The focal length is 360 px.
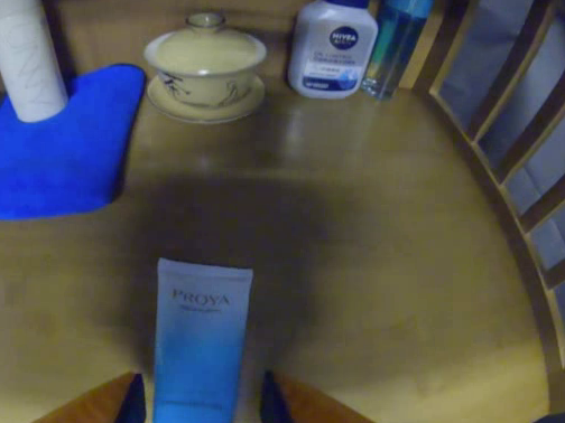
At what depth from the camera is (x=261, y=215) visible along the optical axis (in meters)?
0.218

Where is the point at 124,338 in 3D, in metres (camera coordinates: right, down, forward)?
(-0.076, 0.073, 0.157)

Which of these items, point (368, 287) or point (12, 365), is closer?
point (12, 365)

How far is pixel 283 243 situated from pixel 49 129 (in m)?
0.183

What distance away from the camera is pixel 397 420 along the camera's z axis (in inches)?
6.34

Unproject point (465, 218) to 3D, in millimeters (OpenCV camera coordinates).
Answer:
(149, 4, 263)

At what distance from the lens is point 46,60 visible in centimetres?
18.6

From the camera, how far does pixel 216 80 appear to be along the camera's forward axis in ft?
0.725

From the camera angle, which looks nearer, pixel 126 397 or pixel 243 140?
pixel 126 397

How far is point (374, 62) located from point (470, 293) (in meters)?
0.230

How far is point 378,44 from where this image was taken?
27.3 cm

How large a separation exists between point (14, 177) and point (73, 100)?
0.091 meters

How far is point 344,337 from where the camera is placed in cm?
18.5

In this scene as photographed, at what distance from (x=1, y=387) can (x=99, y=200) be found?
140 millimetres

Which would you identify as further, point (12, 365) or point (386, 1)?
point (386, 1)

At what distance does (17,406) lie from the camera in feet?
0.400

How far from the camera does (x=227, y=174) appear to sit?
232 millimetres

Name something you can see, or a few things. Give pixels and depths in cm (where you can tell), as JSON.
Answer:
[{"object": "slim blue bottle", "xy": [398, 35], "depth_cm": 25.6}, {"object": "white pump bottle", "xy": [22, 40], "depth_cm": 16.2}, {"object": "blue cloth", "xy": [45, 152], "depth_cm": 19.6}, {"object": "blue-and-white tube", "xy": [197, 365]}, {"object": "saucer", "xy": [206, 114], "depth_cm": 24.6}, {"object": "wooden countertop", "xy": [381, 275], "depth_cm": 21.4}]
